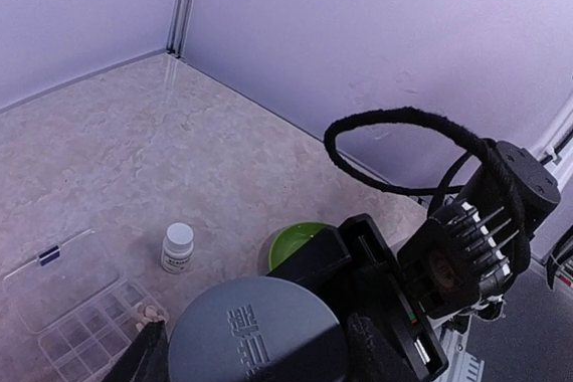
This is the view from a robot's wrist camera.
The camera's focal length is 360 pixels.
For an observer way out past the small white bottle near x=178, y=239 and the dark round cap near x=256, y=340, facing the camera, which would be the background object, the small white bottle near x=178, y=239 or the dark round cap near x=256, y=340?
the dark round cap
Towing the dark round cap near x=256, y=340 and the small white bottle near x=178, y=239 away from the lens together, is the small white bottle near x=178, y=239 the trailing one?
no
